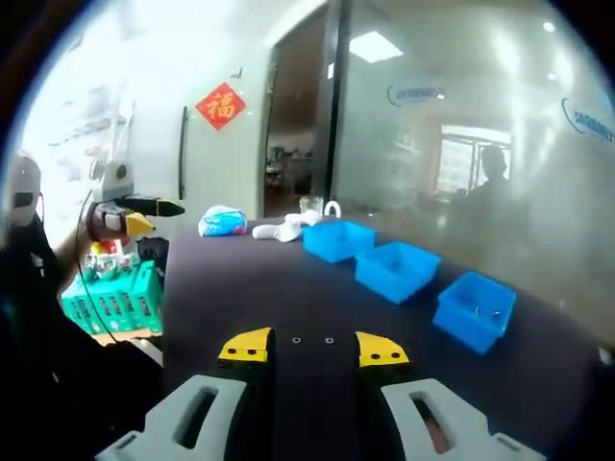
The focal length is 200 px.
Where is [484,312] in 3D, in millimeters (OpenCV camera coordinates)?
(322, 146, 275)

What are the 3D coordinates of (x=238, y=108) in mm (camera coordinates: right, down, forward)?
(-674, -1097, 1381)

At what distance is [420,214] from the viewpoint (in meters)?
0.620

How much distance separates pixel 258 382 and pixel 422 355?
0.760 feet

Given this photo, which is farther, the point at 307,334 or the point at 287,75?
the point at 287,75

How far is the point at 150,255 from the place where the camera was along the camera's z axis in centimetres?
116.1

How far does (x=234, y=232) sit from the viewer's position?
55.2 cm

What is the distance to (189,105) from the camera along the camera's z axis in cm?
116.3

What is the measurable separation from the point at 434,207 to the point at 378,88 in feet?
1.721

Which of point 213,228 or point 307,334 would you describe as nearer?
point 307,334

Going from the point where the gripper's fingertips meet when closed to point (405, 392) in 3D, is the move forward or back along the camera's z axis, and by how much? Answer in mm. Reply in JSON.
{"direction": "back", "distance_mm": 78}

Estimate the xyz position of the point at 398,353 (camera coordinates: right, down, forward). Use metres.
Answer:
(0.036, 0.053, 0.076)

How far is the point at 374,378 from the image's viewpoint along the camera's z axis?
61 millimetres

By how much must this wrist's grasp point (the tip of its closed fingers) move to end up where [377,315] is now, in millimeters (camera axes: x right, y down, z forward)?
(78, 64, 157)

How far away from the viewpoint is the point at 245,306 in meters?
0.278

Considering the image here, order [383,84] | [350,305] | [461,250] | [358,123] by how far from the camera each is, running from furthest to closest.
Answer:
[358,123] → [383,84] → [461,250] → [350,305]

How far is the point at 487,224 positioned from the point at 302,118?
4.047 feet

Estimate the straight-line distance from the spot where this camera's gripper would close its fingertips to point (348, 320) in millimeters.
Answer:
162

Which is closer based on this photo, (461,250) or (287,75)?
(461,250)

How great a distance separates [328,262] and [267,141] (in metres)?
1.545

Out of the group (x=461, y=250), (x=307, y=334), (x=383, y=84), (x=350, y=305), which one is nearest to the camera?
(x=307, y=334)

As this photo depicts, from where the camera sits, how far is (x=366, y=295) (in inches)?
13.22

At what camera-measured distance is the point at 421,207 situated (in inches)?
24.12

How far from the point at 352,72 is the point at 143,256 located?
180.8 cm

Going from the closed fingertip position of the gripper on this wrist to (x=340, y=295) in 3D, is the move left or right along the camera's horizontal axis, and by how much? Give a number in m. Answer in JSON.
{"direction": "right", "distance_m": 0.026}

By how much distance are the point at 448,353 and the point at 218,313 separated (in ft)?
1.067

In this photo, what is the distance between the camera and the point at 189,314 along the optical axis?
237 mm
